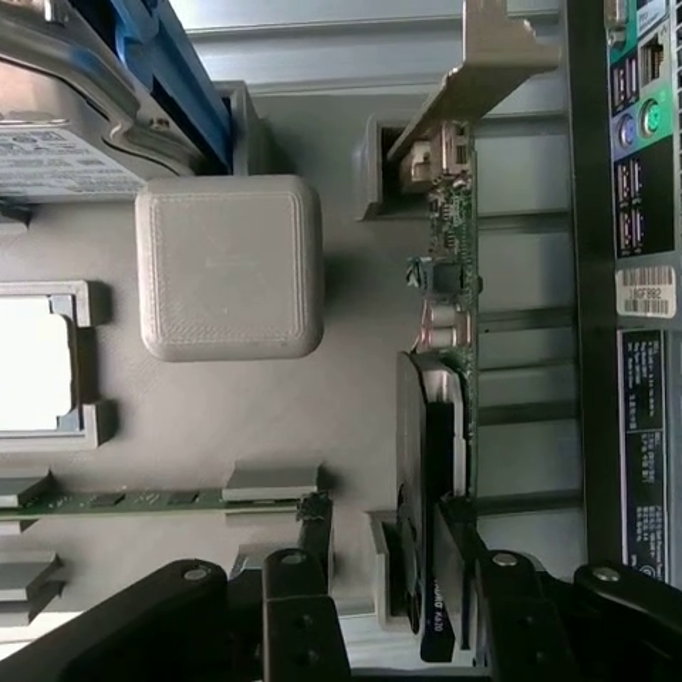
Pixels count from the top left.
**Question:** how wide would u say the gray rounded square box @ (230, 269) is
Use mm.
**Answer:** 29mm

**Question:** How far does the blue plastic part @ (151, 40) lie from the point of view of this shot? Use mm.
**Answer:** 107mm

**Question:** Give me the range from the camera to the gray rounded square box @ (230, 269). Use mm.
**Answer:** 86mm

